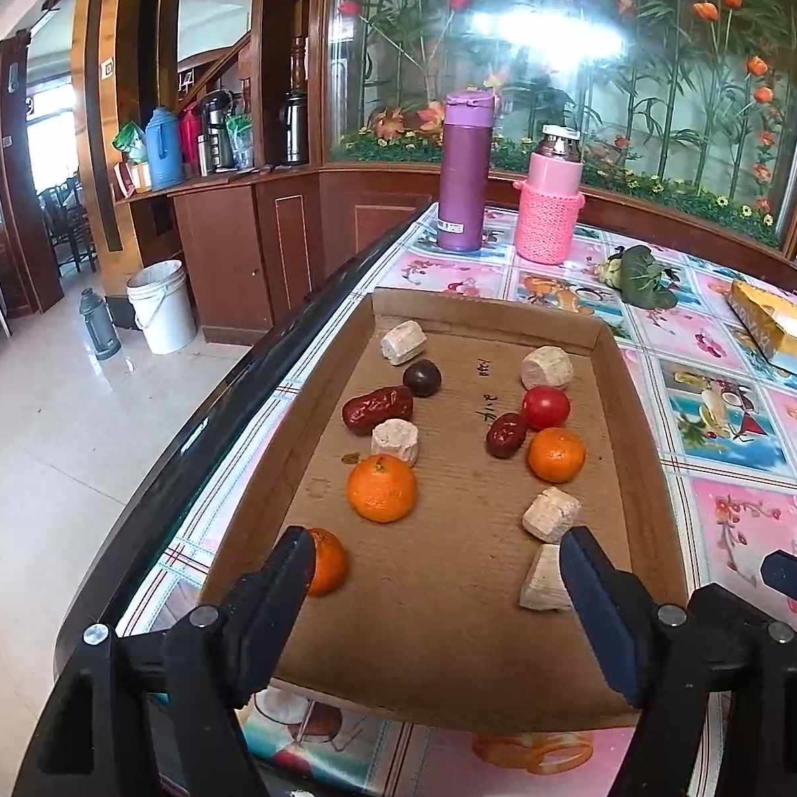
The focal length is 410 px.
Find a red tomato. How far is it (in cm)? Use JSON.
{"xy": [545, 405], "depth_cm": 25.5}
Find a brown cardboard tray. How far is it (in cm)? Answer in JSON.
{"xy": [427, 636], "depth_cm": 16.9}
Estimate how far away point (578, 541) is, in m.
0.10
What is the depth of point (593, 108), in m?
1.00
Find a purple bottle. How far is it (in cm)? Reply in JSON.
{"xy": [467, 110], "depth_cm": 38.9}
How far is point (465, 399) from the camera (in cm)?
28.9
